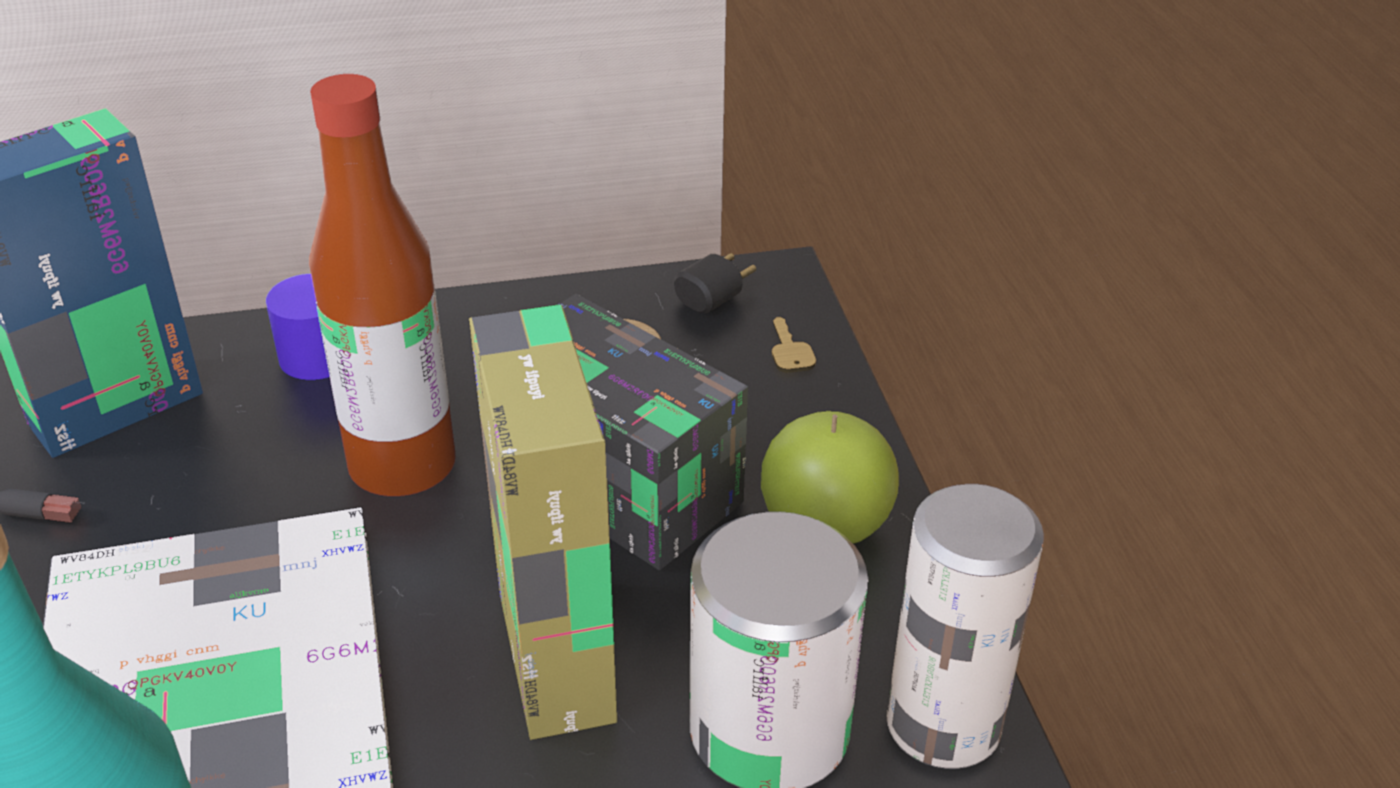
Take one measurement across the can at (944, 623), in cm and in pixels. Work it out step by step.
Physical size: about 5.1 cm
Edge pixels: (900, 618), (1022, 634)
Size in pixels = sqrt((1022 - 900)^2 + (634 - 618)^2) = 123 px
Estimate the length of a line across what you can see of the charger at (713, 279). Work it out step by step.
Physical size: about 4.1 cm
Edge pixels: (680, 300), (735, 266)
Size in pixels = sqrt((735 - 680)^2 + (300 - 266)^2) = 65 px
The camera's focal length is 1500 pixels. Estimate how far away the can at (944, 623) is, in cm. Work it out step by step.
Distance = focal length * physical size / size in pixels = 1500 * 5.1 / 123 = 62.2 cm
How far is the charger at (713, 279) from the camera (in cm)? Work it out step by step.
Distance = focal length * physical size / size in pixels = 1500 * 4.1 / 65 = 94.6 cm
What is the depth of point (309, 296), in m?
0.885
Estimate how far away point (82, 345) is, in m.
0.816
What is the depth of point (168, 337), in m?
0.849
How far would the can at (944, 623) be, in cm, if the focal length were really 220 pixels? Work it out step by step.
Distance = focal length * physical size / size in pixels = 220 * 5.1 / 123 = 9.1 cm
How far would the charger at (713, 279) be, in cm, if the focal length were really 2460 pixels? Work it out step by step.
Distance = focal length * physical size / size in pixels = 2460 * 4.1 / 65 = 155.2 cm
